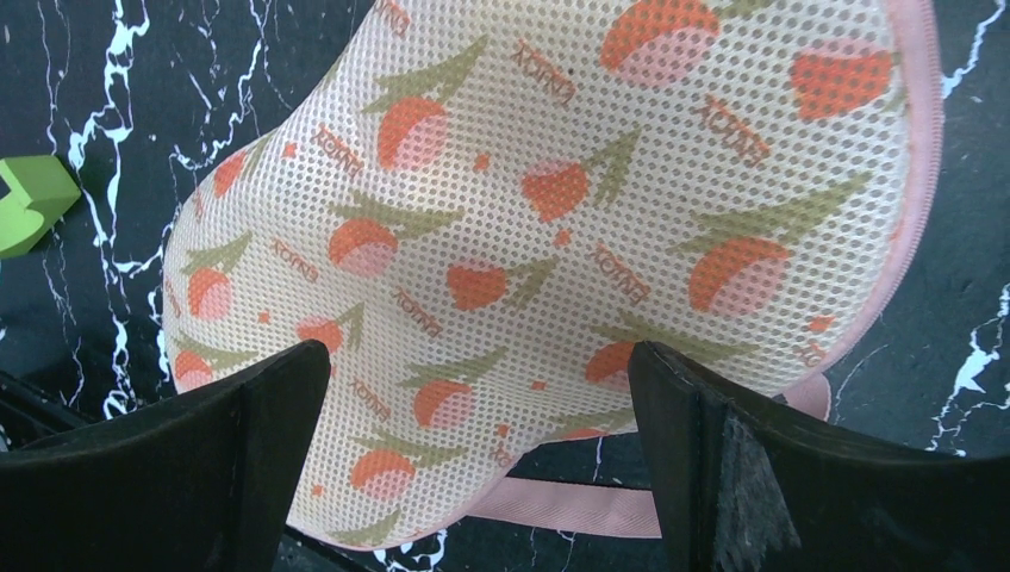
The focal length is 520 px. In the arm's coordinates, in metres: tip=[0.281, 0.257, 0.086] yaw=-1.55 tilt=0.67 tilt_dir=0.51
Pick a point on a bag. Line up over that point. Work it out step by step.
Bag: pixel (560, 203)
Spot straight below the gripper: (506, 321)
Error right in the picture ≈ 0.016 m
Error up in the picture ≈ 0.040 m
Picture right, in the arm's axes = (cos(yaw), sin(yaw)) = (cos(-1.55), sin(-1.55)) = (0.021, -1.000)
Picture up, in the arm's axes = (-sin(yaw), cos(yaw)) = (1.000, 0.021)
Move = error right · picture right + error up · picture up = 0.016 · (0.021, -1.000) + 0.040 · (1.000, 0.021) = (0.040, -0.015) m
Target = tip + move = (0.281, 0.257) + (0.040, -0.015) = (0.321, 0.242) m
Length of the move = √(0.040² + (-0.015)²) = 0.043 m
Lined up already (within 0.02 m)? 0.043 ≥ 0.02, so no
